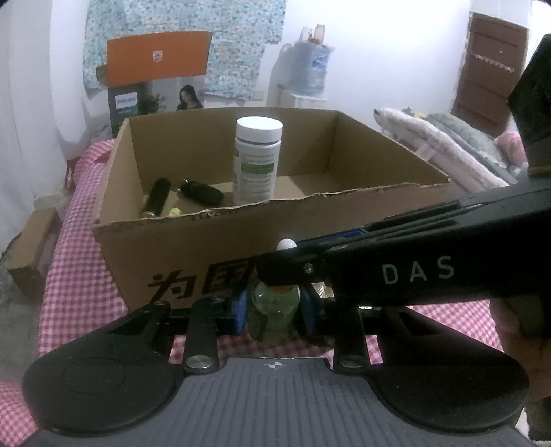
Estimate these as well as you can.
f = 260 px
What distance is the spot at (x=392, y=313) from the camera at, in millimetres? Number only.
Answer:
85
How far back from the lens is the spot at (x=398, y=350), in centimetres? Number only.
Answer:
6.4
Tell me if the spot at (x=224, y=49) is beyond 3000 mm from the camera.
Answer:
no
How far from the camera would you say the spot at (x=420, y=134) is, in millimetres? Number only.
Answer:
636
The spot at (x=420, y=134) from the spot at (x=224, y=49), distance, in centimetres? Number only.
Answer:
137.0
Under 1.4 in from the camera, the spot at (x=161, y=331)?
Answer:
no
